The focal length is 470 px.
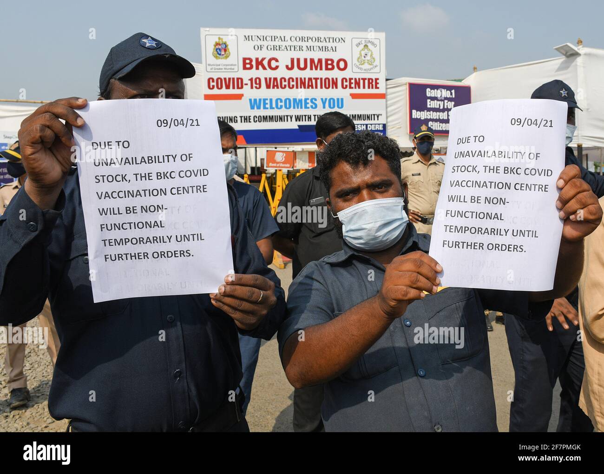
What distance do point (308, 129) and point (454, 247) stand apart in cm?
883

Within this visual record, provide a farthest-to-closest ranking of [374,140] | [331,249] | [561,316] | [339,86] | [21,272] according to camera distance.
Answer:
[339,86] → [331,249] → [561,316] → [374,140] → [21,272]

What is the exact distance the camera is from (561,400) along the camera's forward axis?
3289 mm

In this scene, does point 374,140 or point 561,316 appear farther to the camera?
point 561,316

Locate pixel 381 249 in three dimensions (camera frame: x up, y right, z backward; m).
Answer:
(-0.05, 0.31, -1.82)

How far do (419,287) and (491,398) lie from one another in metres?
0.60

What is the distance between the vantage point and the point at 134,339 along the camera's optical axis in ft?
5.08

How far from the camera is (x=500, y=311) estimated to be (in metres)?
1.77

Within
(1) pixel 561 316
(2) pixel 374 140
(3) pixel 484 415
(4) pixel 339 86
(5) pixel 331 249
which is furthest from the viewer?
(4) pixel 339 86

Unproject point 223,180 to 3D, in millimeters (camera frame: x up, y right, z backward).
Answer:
(178, -246, -1474)

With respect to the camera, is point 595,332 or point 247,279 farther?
point 595,332

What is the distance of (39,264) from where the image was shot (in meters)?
1.36

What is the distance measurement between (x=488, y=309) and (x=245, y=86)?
8.71m

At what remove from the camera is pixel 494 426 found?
1.61 meters

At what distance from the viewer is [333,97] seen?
32.8 ft

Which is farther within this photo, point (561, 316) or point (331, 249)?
point (331, 249)

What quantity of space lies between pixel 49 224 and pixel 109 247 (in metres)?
0.18

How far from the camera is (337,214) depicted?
1.85m

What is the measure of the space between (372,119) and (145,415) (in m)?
9.47

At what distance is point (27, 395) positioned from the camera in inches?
176

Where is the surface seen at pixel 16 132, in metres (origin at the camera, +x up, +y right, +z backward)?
(2.50, -6.86, -11.30)

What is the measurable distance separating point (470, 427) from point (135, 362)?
44.0 inches

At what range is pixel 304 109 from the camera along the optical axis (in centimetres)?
990
